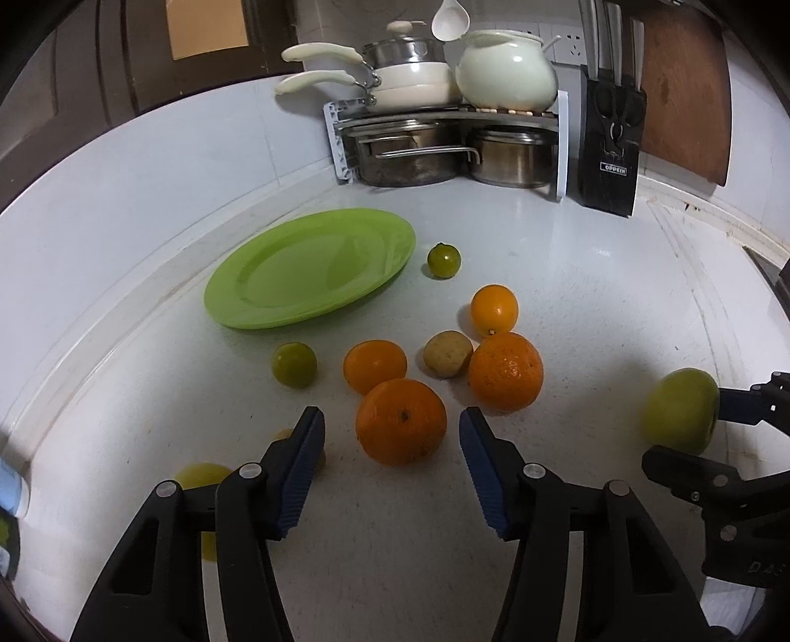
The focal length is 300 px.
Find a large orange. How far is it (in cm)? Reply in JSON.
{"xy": [400, 421], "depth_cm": 12.5}
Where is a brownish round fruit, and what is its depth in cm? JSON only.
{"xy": [448, 353], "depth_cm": 16.7}
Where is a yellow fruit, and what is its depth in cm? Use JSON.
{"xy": [199, 473], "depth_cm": 10.5}
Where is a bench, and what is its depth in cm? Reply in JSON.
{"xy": [568, 276], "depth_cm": 23.7}
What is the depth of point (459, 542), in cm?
11.0
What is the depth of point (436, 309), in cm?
22.7
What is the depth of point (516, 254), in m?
0.272
